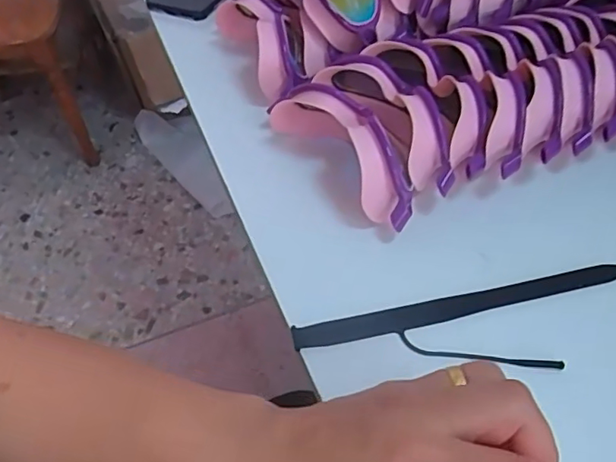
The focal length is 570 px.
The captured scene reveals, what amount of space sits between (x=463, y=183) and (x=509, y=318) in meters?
0.110

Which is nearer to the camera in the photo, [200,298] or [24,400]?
[24,400]

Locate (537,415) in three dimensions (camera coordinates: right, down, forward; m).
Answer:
(0.092, 0.074, 0.234)

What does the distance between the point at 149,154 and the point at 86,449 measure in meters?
1.305

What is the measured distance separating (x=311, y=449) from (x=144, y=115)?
1.426 metres

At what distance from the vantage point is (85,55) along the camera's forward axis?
1492mm

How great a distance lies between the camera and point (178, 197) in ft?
4.623

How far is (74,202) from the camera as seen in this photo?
1441 millimetres

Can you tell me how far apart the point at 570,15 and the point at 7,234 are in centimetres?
131.5

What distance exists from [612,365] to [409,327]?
0.113 m

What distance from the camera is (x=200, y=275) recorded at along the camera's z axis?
1.268 metres

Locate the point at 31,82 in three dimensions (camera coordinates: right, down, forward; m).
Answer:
(-0.826, -0.444, 1.691)

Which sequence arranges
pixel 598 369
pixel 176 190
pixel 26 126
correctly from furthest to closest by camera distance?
pixel 26 126, pixel 176 190, pixel 598 369

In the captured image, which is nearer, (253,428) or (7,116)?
(253,428)

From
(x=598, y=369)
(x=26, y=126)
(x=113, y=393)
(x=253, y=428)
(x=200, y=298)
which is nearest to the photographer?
(x=253, y=428)

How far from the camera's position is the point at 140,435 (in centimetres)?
27.5

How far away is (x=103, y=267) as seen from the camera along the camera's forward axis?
4.326 feet

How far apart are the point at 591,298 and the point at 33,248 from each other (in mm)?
1292

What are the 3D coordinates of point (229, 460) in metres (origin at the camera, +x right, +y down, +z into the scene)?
(-0.035, 0.102, 0.254)

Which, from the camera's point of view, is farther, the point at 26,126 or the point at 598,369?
the point at 26,126

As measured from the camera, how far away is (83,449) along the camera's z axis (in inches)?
11.01

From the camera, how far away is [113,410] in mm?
282

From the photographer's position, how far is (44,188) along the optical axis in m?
1.507
